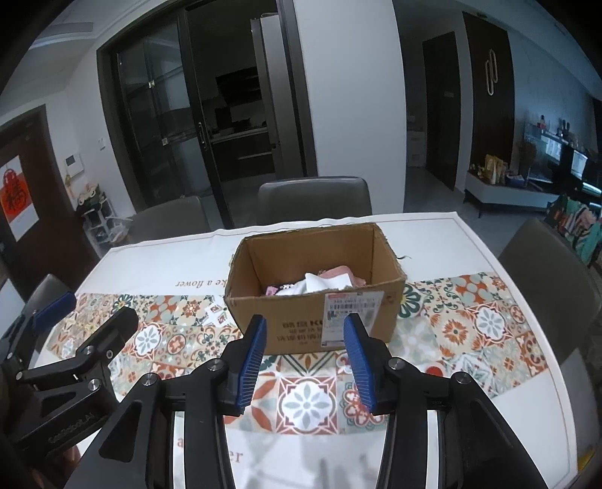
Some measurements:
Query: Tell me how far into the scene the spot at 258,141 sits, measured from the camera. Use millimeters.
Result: About 3009 mm from the camera.
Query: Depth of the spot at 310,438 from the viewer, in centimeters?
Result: Close to 25.2 cm.
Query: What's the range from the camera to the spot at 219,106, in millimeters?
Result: Its depth is about 2902 mm.
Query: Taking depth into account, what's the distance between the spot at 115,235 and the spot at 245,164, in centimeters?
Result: It's about 222.9 cm.
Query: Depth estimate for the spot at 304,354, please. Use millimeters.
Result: Somewhere near 364 mm.
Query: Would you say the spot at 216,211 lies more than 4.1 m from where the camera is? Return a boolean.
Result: False
